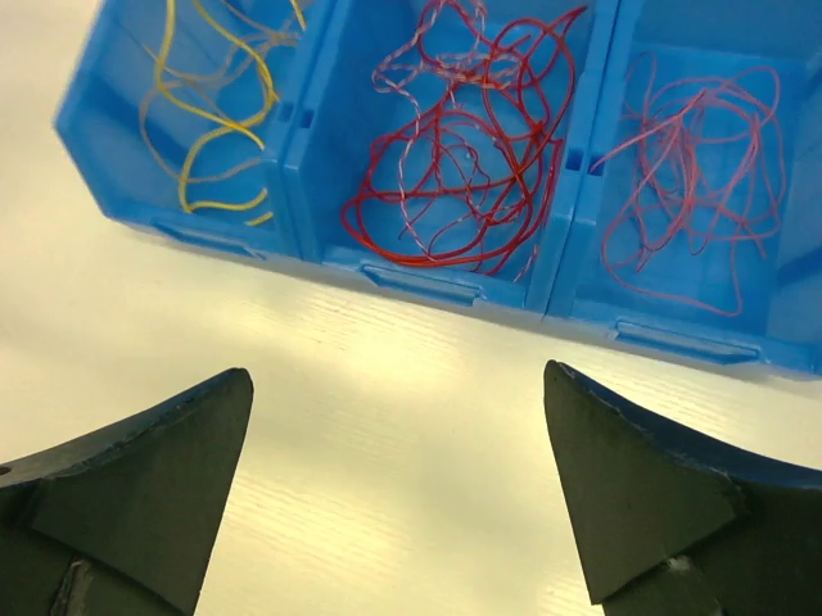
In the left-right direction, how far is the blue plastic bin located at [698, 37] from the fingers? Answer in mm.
right by 205

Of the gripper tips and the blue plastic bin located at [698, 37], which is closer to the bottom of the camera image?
the gripper tips

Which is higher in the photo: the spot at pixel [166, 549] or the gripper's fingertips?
the gripper's fingertips

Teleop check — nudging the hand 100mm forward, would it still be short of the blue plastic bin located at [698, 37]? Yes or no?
yes

